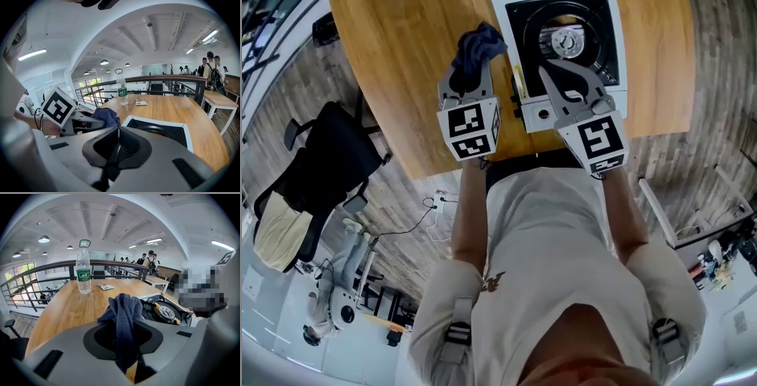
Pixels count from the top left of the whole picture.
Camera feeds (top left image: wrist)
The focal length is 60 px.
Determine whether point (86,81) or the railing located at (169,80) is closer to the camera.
The railing located at (169,80)
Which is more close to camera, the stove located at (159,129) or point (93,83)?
The stove located at (159,129)
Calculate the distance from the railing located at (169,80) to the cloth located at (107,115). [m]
Approximately 0.82 meters
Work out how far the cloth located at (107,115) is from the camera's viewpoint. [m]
Approximately 0.19 meters
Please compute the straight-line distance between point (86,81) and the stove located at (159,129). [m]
Approximately 6.39 meters
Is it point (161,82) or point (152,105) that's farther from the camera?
Point (161,82)
